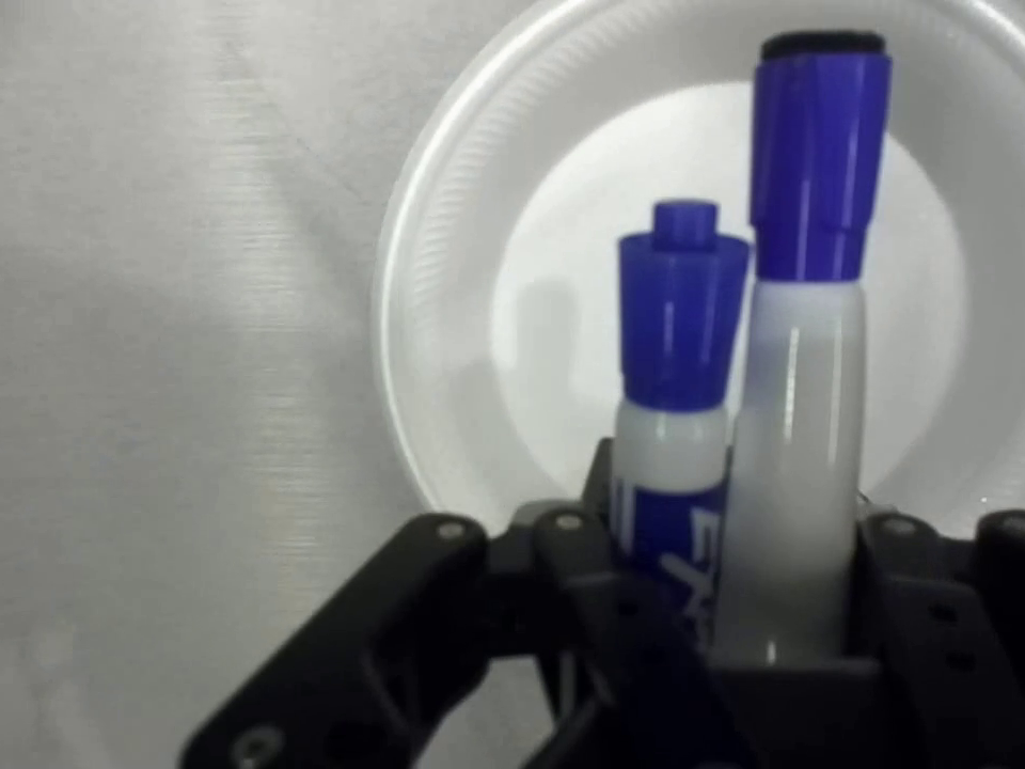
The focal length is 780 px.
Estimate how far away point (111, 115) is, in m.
0.256
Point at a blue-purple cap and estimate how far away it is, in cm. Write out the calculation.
Location: (684, 265)
Edges: (684, 201), (684, 411)
Span in the image = 411 − 201 = 210 px
True span ≈ 3.1 cm
Depth = focal length × true span / span in the image = 780 × 3.1 / 210 = 11.5 cm
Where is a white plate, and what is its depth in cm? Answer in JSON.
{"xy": [589, 124], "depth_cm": 24.3}
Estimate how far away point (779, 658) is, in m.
0.122
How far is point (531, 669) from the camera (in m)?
0.305
